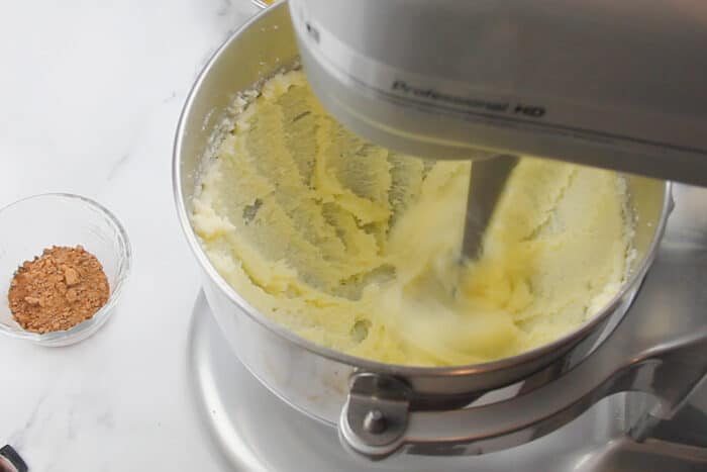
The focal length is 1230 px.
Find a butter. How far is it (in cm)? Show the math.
Position in the image: (401, 241)
Edges: (198, 195), (619, 286)
Span in the image = sqrt((619 - 198)^2 + (286 - 195)^2) = 431 px
Actual span: about 20.5 cm
Distance = focal length * actual span / span in the image = 1230 * 20.5 / 431 = 58.5 cm
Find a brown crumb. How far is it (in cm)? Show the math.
Position in the image: (58, 289)
Edges: (11, 309), (102, 269)
Span in the image = sqrt((102 - 11)^2 + (309 - 269)^2) = 99 px
Actual span: about 5.2 cm
Distance = focal length * actual span / span in the image = 1230 * 5.2 / 99 = 64.6 cm
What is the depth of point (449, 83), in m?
0.411
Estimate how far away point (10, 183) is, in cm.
68.2
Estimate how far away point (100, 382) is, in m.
0.623
